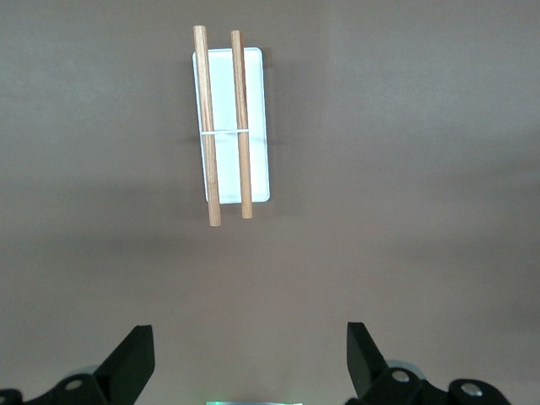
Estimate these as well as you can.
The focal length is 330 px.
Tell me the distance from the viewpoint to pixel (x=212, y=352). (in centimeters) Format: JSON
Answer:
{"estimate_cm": 61.4}
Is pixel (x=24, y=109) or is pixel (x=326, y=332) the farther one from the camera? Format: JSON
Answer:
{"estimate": "pixel (x=326, y=332)"}
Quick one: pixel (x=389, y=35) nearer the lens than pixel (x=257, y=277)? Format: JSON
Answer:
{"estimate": true}
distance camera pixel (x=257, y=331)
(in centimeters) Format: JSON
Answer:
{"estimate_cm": 60.6}
